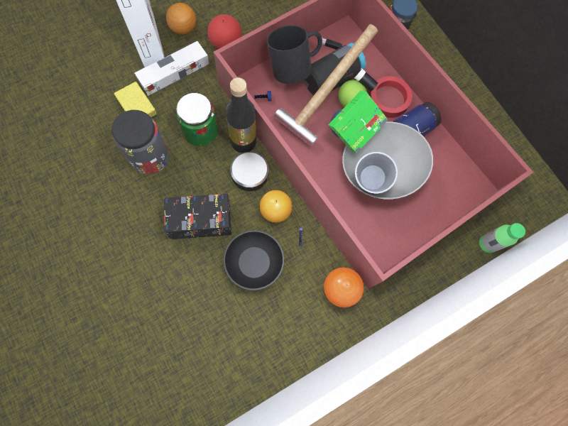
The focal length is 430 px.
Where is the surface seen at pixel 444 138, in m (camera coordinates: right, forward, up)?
(0.384, 1.041, 0.179)

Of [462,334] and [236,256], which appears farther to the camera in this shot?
[462,334]

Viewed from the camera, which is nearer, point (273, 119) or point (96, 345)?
point (96, 345)

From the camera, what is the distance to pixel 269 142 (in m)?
0.96

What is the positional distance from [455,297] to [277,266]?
354mm

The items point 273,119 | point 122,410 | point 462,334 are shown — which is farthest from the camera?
point 462,334

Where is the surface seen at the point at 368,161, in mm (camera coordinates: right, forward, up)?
(176, 911, 108)

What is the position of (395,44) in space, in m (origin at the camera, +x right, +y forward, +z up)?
(0.266, 1.034, 0.401)

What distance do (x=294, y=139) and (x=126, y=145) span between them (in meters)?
0.38

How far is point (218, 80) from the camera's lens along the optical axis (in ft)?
3.43

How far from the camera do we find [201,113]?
0.91 m

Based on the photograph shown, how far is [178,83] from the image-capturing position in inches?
41.47

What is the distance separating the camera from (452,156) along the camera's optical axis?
40.49 inches

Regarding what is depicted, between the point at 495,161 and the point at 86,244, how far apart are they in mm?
908

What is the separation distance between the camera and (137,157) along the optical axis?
887 mm

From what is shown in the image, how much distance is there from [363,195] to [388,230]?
0.10 metres

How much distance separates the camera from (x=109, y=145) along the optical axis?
99.8cm

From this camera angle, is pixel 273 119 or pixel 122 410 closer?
pixel 122 410

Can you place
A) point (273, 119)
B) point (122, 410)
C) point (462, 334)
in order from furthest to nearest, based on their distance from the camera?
point (462, 334) → point (273, 119) → point (122, 410)

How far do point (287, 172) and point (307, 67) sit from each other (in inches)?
9.28

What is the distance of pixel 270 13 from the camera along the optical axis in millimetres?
1125

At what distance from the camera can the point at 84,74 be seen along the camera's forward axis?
1048mm

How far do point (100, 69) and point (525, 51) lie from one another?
1.13 metres
